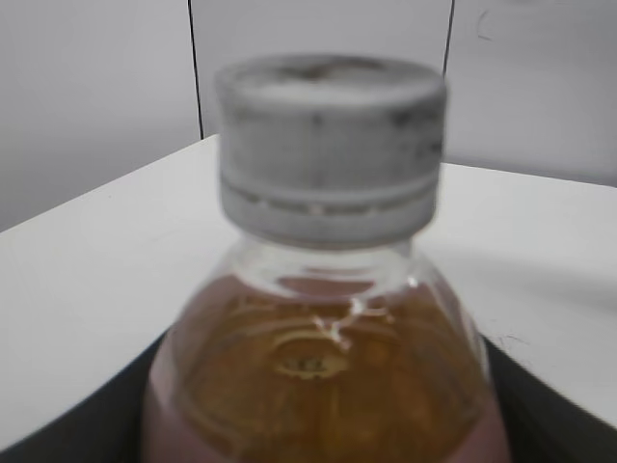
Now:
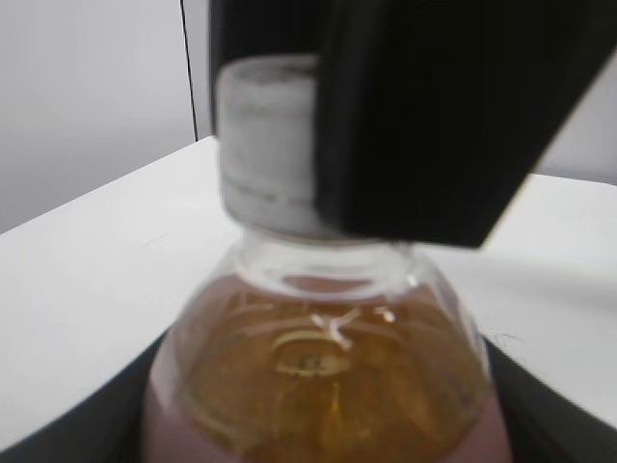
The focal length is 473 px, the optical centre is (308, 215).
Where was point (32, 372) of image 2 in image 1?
[33, 370]
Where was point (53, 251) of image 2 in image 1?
[56, 248]
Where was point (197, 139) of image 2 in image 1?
[202, 137]
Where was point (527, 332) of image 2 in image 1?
[532, 334]
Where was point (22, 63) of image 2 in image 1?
[26, 60]
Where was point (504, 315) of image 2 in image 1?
[509, 317]
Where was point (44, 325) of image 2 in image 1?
[46, 323]
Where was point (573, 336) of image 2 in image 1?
[578, 338]
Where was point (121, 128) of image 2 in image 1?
[125, 126]
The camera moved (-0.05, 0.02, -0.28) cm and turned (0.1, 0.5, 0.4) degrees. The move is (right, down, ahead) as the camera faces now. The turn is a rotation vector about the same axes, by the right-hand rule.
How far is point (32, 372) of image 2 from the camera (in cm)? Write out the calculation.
In image 1: (33, 370)
Lens distortion: small
Corrected for the turn = (33, 370) rotated by (-0.1, -0.5, -0.4) degrees = (28, 374)
Parallax in x = 28 − 32 = -4 px, too small to triangulate
Depth ≈ 29.4 cm
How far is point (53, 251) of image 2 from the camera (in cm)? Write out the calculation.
In image 1: (56, 248)
Lens distortion: small
Corrected for the turn = (56, 248) rotated by (-0.1, -0.5, -0.4) degrees = (51, 251)
Parallax in x = 51 − 53 = -2 px, too small to triangulate
Depth ≈ 42.2 cm
